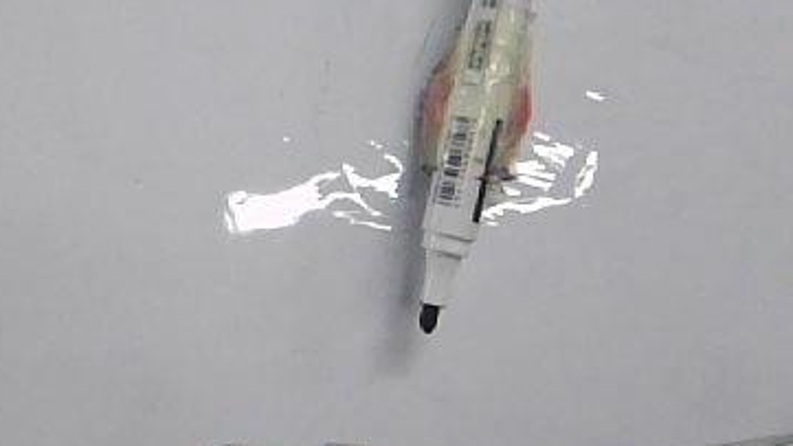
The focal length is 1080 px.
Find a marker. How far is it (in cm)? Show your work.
Location: (482, 91)
Endpoints: (438, 68), (527, 80)
Size in pixels = √((527 − 438)² + (80 − 68)²) = 90 px
Actual size ≈ 2.3 cm
Depth = focal length × actual size ÷ size in pixels = 1080 × 2.3 ÷ 90 = 27.6 cm
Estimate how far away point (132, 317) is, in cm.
28.8
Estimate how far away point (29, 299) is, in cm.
28.5
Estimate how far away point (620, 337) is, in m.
0.305
